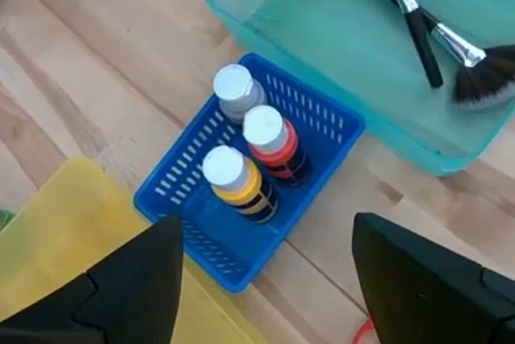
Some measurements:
1. How far apart are the fingertips and the yellow tray at (61, 260) in cm?
I'd put it at 35.3 centimeters.
2. How far is the blue tray at (330, 121) beyond where the jaws currently end, along the gripper axis in cm?
Something like 23.4 centimeters.
3. Should the end effector go left or right so it's aligned with the blue tray at (330, 121)?
For the blue tray at (330, 121), it's right.
